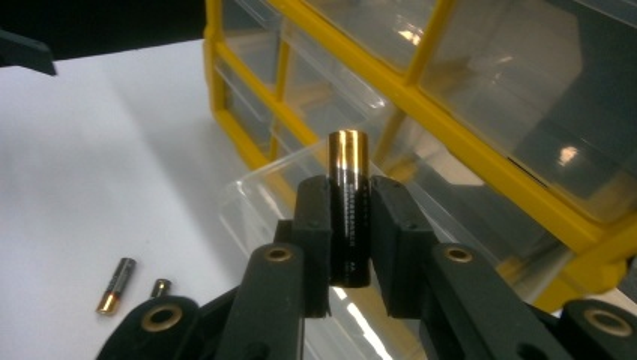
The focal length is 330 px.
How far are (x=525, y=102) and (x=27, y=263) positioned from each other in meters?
0.399

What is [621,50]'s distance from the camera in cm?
12.2

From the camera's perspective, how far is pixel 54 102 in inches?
16.55

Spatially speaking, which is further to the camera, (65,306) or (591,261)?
(65,306)

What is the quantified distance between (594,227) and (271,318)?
153 millimetres

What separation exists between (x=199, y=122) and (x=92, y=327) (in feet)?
0.885

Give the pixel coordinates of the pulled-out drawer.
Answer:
(271, 204)

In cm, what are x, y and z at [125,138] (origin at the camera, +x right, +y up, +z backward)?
(-23.9, 5.1, -40.4)

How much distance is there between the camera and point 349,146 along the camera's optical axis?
0.102m

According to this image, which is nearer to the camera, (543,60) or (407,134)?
(543,60)

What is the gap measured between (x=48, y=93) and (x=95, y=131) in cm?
9.9

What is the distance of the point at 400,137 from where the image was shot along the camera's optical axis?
22.4 centimetres

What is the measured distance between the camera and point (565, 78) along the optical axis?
0.450ft

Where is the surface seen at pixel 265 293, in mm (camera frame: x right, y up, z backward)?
(-9, -20, -58)

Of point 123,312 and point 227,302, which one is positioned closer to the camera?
point 227,302

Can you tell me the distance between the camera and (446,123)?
0.574ft

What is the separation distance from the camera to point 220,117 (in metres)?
0.429

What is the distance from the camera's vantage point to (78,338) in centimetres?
26.1
